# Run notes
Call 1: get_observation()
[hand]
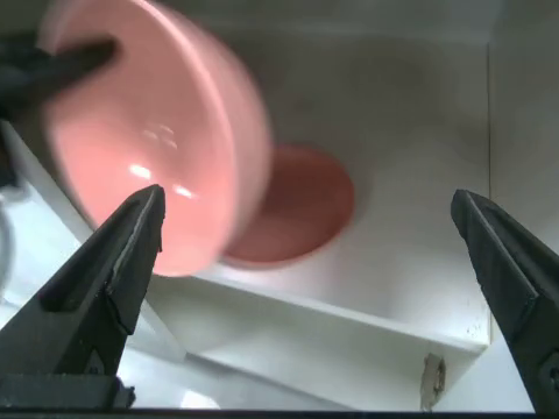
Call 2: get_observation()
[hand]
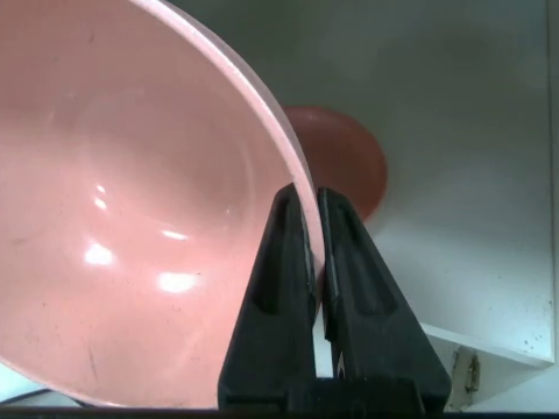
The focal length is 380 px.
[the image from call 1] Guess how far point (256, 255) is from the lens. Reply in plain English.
Point (256, 255) sits about 37.7 centimetres away.
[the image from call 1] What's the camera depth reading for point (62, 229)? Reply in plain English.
Point (62, 229) sits about 34.9 centimetres away.
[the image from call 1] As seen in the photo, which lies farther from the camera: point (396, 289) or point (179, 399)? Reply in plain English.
Point (179, 399) is further away.
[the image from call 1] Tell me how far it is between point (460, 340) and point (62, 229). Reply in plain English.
36.6 centimetres
